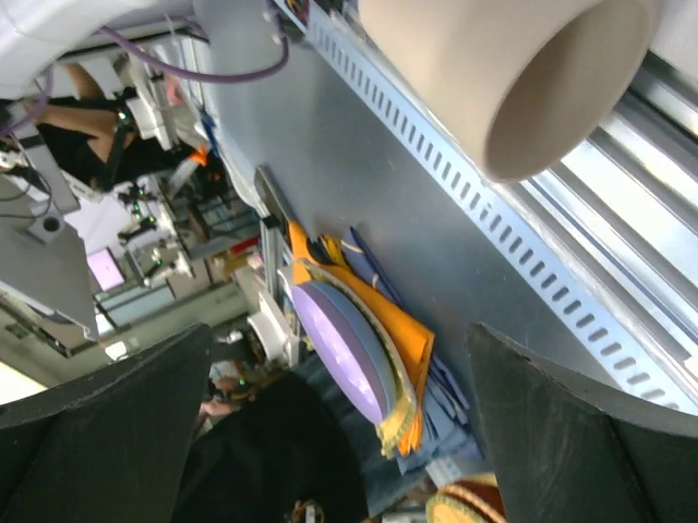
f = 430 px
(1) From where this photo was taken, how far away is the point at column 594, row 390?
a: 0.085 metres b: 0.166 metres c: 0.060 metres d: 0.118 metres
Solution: a: 0.085 metres
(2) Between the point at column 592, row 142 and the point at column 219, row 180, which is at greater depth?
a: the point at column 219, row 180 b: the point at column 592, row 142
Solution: a: the point at column 219, row 180
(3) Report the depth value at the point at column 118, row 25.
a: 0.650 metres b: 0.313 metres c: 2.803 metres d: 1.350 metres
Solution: a: 0.650 metres
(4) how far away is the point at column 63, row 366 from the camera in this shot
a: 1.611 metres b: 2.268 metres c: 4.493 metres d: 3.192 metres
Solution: c: 4.493 metres
